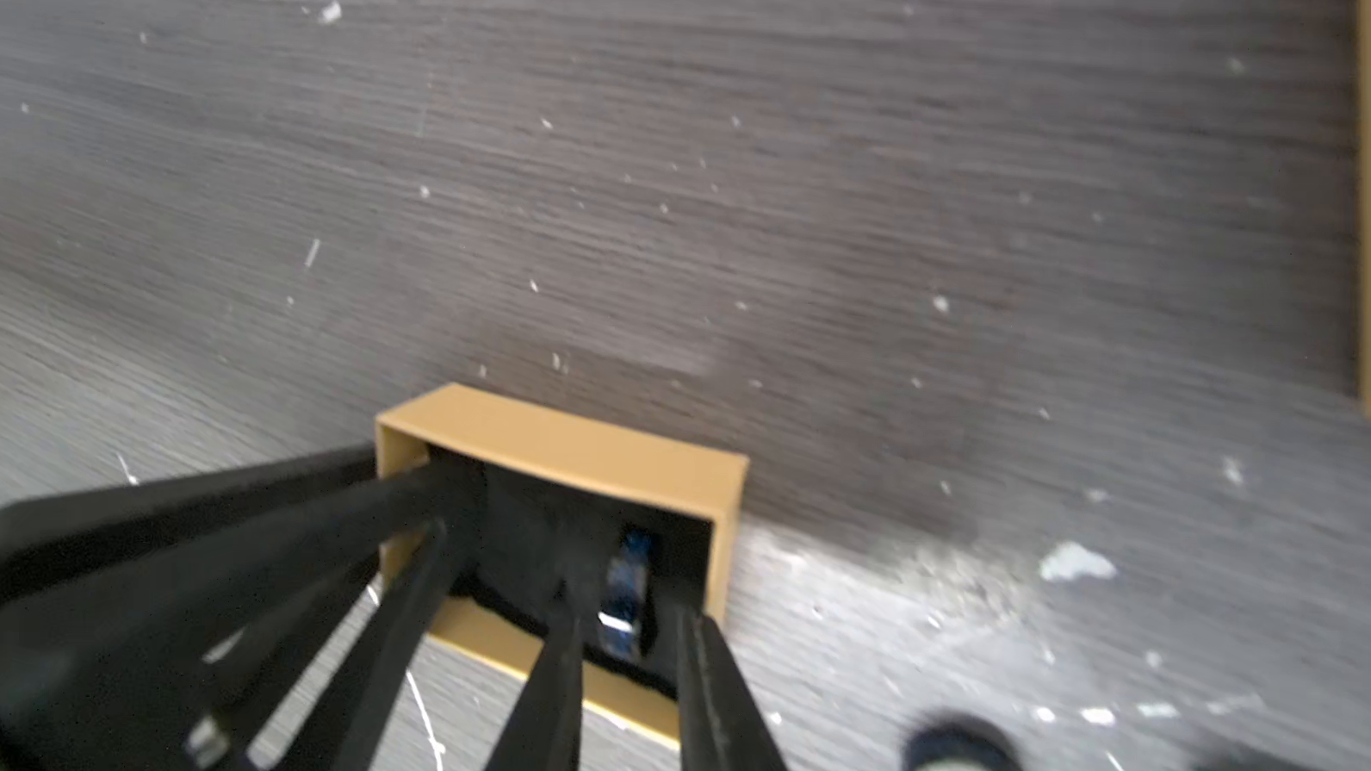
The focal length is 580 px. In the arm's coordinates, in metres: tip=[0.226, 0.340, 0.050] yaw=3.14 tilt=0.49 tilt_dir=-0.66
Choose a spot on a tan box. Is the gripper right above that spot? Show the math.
Tan box: at (607, 460)
Where the gripper would land: (706, 546)
Offset right in the image: about -0.018 m
Offset up in the image: about 0.019 m
Image right, in the arm's axes = (cos(yaw), sin(yaw)) = (cos(3.14), sin(3.14)) = (-1.000, 0.002)
Image up, in the arm's axes = (-sin(yaw), cos(yaw)) = (-0.002, -1.000)
Move = offset right * image right + offset up * image up = -0.018 * (-1.000, 0.002) + 0.019 * (-0.002, -1.000) = (0.018, -0.019) m
New position = tip + move = (0.226, 0.340) + (0.018, -0.019) = (0.244, 0.321) m
Distance to move = sqrt(0.018^2 + (-0.019)^2) = 0.026 m
Lined up (within 0.02 m)? 0.026 >= 0.02, so no
